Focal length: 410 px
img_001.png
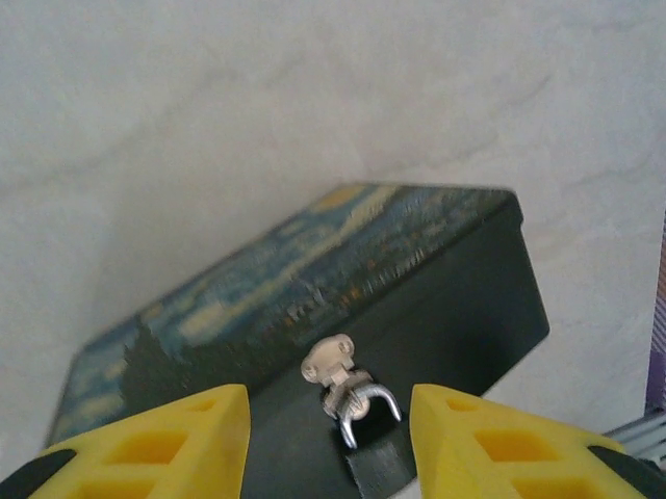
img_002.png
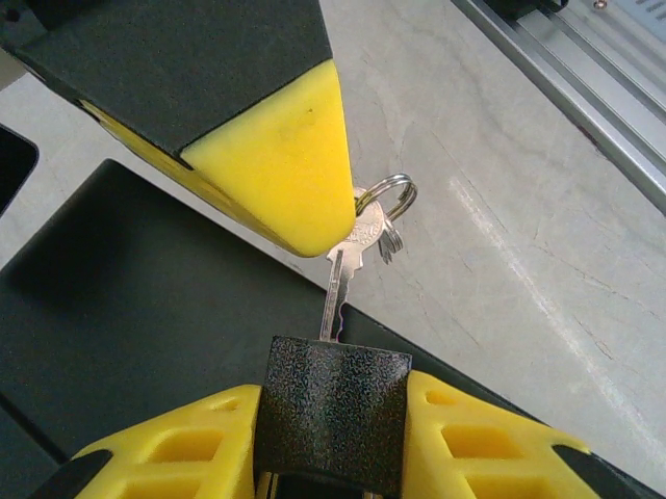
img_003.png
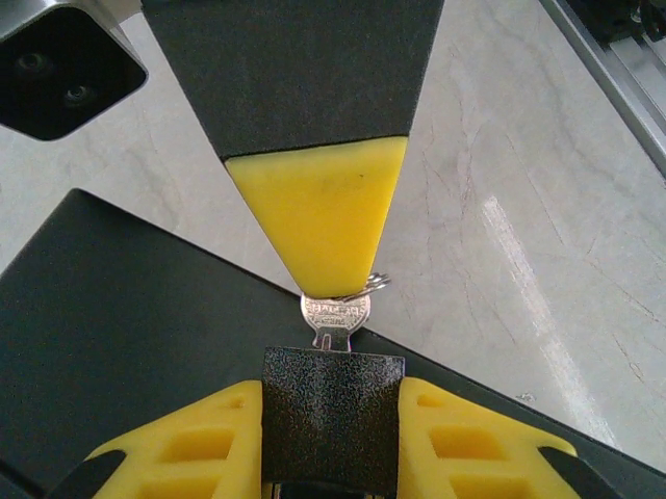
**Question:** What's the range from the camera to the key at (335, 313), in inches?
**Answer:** Approximately 4.0 inches

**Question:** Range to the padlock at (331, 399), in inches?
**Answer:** Approximately 3.3 inches

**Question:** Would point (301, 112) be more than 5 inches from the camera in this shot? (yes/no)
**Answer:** No

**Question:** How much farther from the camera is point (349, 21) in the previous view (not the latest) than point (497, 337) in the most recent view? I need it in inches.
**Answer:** 4.1 inches

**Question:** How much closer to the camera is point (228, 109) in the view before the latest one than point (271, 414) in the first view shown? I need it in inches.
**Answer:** 3.1 inches

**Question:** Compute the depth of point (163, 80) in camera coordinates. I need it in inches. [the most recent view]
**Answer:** Approximately 14.8 inches

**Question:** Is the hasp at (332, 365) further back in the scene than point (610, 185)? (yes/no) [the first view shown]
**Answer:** No

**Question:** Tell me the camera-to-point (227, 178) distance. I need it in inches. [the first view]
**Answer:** Approximately 12.2 inches

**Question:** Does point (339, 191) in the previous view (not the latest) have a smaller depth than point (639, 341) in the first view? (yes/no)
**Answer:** Yes

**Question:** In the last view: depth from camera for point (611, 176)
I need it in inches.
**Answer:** Approximately 12.1 inches

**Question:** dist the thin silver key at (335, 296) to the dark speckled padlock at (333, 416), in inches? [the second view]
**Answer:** Approximately 1.2 inches

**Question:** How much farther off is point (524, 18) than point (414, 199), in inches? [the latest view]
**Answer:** Approximately 2.3 inches

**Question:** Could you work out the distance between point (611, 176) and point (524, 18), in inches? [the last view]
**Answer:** Approximately 6.8 inches

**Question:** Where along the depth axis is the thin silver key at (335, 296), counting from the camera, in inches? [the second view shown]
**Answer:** Approximately 4.1 inches

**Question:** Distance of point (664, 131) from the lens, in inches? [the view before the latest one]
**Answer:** Approximately 11.7 inches

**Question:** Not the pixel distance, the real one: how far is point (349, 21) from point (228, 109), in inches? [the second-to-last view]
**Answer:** Approximately 14.0 inches

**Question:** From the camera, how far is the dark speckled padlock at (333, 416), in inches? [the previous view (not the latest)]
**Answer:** Approximately 3.3 inches

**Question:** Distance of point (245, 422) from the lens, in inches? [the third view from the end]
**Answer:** Approximately 3.5 inches

